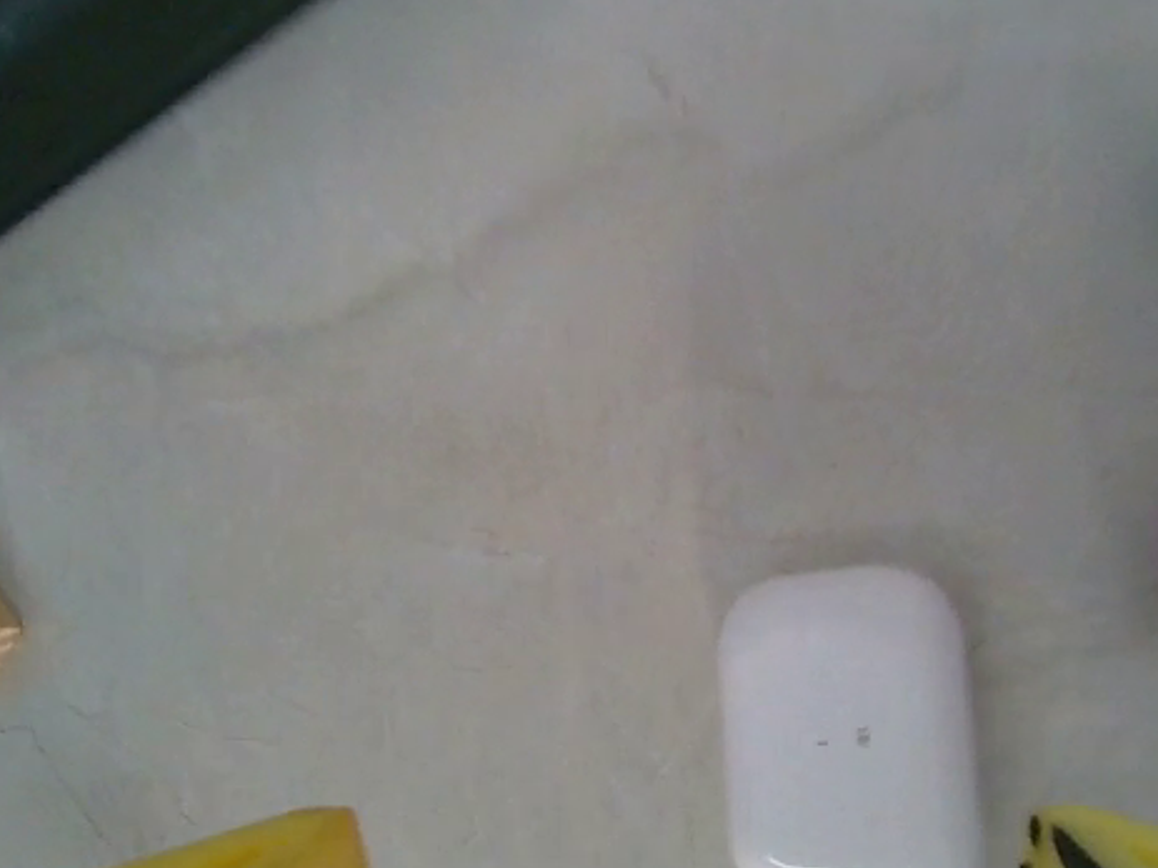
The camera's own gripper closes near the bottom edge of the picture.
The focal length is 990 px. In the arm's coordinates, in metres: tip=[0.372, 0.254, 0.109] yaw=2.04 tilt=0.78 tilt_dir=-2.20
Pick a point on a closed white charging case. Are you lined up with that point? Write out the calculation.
Closed white charging case: at (851, 744)
Spot straight below the gripper: (887, 791)
Gap right in the picture ≈ -0.006 m
Gap up in the picture ≈ 0.009 m
Picture right, in the arm's axes = (cos(yaw), sin(yaw)) = (cos(2.04), sin(2.04)) = (-0.452, 0.892)
Picture up, in the arm's axes = (-sin(yaw), cos(yaw)) = (-0.892, -0.452)
Move = gap right · picture right + gap up · picture up = -0.006 · (-0.452, 0.892) + 0.009 · (-0.892, -0.452) = (-0.005, -0.009) m
Target = tip + move = (0.372, 0.254) + (-0.005, -0.009) = (0.367, 0.245) m
Distance to move = √((-0.005)² + (-0.009)²) = 0.010 m
Lined up (within 0.02 m)? 0.010 < 0.02, so yes
